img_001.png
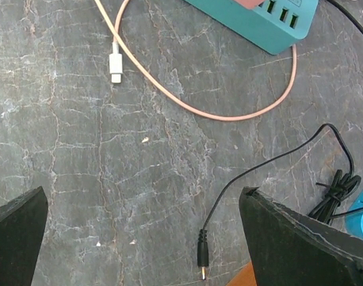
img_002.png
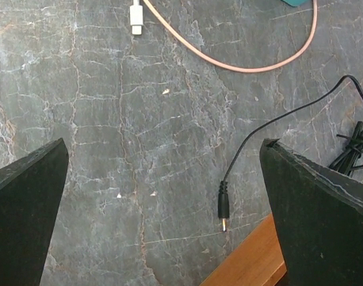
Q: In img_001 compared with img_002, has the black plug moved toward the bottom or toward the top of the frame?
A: Toward the bottom
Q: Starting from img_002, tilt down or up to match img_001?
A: Up
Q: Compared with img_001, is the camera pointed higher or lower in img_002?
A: Lower
